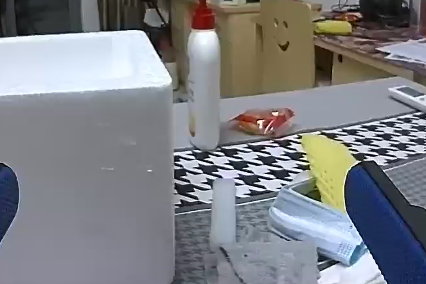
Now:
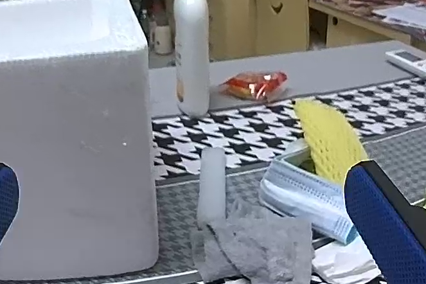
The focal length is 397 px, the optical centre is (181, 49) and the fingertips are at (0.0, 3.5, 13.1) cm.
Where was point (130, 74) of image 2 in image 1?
[157, 108]
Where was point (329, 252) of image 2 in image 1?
[334, 272]
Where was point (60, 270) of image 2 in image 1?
out of view
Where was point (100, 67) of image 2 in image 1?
[130, 101]
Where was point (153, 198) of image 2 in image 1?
[172, 223]
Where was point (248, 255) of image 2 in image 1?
[258, 275]
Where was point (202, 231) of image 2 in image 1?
[214, 254]
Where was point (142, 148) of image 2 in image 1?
[165, 174]
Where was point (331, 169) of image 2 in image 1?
[335, 198]
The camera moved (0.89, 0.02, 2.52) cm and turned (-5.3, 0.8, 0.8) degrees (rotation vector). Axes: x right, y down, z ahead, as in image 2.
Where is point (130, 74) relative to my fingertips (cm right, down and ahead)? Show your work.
Match in image 1: (157, 108)
Lens distortion: small
With the camera's turn undone = (157, 108) rotated by (5.3, -0.8, -0.8) degrees = (152, 71)
Parallax in x = 152 - 130 = 22 px
Pixels from centre = 152 - 181 = -29 px
Depth = (focal length * move right - pixels from centre * move ahead) / parallax = (397 * 0.89 - (-29) * 2.52) / 22 = (353.33 - (-73.08)) / 22 = 426.41 / 22 = 19.4 cm
Right of the camera = (x - centre x) * depth / focal length = (130 - 181) * 19.4 / 397 = -2.5 cm
Down from the camera = (y - centre y) * depth / focal length = (74 - 49) * 19.4 / 397 = 1.2 cm
From the fingertips = (right, down, depth) - fingertips = (-2.5, 1.2, 19.4) - (0.0, 3.5, 13.1) = (-2.5, -2.3, 6.3) cm
Is that point where the fingertips would close? no
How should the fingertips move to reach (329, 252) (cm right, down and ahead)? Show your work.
Match in image 1: (334, 272)
Lens distortion: too large to triangulate
Depth by eye ~ 24.0 cm
Right of the camera ~ 10.5 cm
Down from the camera ~ 14.4 cm
From the fingertips = (right, down, depth) - fingertips = (10.5, 14.4, 24.0) - (0.0, 3.5, 13.1) = (10.5, 10.9, 10.9) cm
Is that point where the fingertips would close? no
